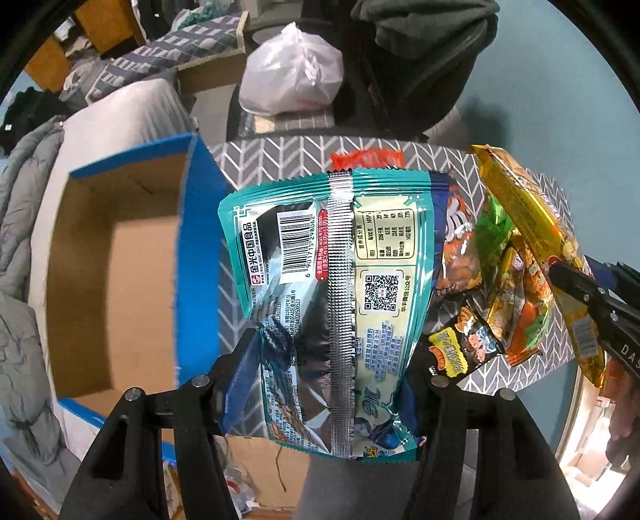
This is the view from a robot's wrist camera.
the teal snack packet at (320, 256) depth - 8 cm
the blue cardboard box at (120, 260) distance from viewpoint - 26 cm
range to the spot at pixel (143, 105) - 60 cm
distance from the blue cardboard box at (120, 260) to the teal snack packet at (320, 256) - 33 cm
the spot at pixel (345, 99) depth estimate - 56 cm
